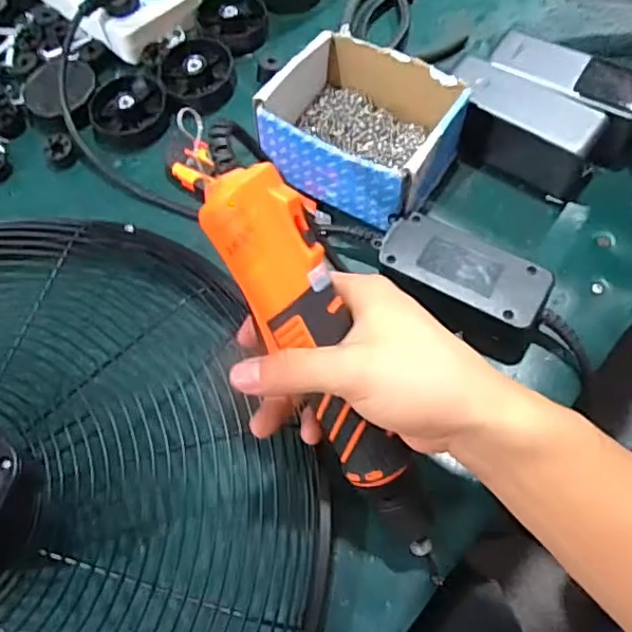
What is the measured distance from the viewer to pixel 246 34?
55.9 cm

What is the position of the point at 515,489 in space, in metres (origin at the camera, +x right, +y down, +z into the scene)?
(0.101, 0.088, 0.304)

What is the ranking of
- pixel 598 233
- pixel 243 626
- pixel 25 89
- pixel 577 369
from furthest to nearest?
pixel 25 89 → pixel 598 233 → pixel 577 369 → pixel 243 626

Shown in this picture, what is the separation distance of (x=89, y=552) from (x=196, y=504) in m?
0.07

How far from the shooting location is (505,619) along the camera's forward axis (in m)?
0.51

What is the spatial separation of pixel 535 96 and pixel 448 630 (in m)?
0.43

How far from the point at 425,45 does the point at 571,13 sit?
0.15m

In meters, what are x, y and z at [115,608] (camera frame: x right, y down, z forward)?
(-0.126, 0.184, 0.376)

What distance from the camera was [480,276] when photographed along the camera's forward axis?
1.371ft

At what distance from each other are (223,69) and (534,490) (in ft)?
1.47

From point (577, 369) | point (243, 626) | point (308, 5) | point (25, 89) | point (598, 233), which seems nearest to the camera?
point (243, 626)

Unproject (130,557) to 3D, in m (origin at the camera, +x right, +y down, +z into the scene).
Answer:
(-0.120, 0.156, 0.385)

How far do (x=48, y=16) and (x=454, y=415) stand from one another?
552 millimetres

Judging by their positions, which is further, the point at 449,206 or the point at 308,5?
the point at 308,5

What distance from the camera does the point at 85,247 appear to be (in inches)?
16.47

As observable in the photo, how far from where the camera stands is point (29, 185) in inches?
20.58

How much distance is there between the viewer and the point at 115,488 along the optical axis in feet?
1.32

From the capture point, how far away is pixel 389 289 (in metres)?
0.31

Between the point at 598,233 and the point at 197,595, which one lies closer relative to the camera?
the point at 197,595

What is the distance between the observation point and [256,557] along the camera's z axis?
14.79 inches

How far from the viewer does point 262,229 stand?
278 millimetres

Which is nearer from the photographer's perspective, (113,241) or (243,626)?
(243,626)

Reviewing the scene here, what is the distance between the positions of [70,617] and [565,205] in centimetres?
46.2
